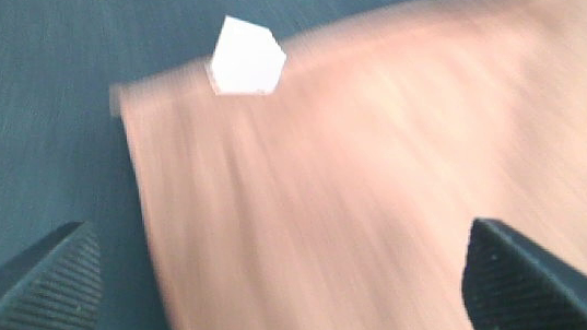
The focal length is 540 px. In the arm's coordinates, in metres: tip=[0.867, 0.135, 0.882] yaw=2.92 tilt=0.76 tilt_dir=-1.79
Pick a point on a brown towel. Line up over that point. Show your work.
Brown towel: pixel (530, 91)
Where the gripper would land: (274, 303)
Gap right in the image ≈ 0.138 m
Gap up in the image ≈ 0.111 m
Image right, in the arm's axes = (cos(yaw), sin(yaw)) = (cos(2.92), sin(2.92)) = (-0.976, 0.220)
Image up, in the arm's axes = (-sin(yaw), cos(yaw)) = (-0.220, -0.976)
Move = gap right * image right + gap up * image up = 0.138 * (-0.976, 0.220) + 0.111 * (-0.220, -0.976) = (-0.159, -0.078) m
Goal = tip + move = (0.867, 0.135) + (-0.159, -0.078) = (0.708, 0.057) m
Distance to move = sqrt((-0.159)^2 + (-0.078)^2) = 0.177 m
Lined up already (within 0.02 m)? 0.177 >= 0.02, so no
